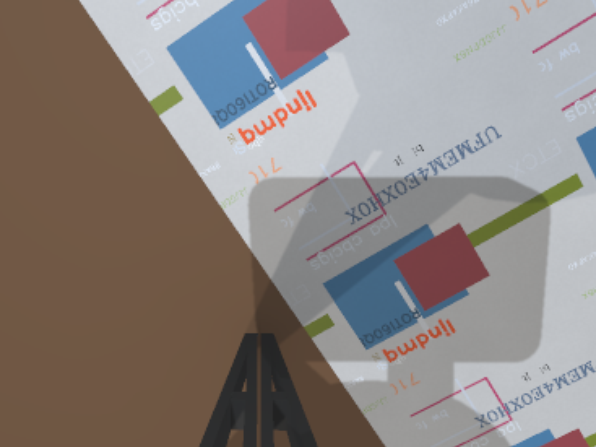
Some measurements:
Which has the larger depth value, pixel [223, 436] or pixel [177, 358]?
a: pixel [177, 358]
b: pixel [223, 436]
a
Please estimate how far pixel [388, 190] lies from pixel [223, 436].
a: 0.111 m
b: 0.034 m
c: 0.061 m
c
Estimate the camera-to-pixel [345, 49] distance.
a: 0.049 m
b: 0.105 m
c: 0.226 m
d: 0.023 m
b
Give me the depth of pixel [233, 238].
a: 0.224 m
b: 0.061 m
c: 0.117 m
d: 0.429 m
c
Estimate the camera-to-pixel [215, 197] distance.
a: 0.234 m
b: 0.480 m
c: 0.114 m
c
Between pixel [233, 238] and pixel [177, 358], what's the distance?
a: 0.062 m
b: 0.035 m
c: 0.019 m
b
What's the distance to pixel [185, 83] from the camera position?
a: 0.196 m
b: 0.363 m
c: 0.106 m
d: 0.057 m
c
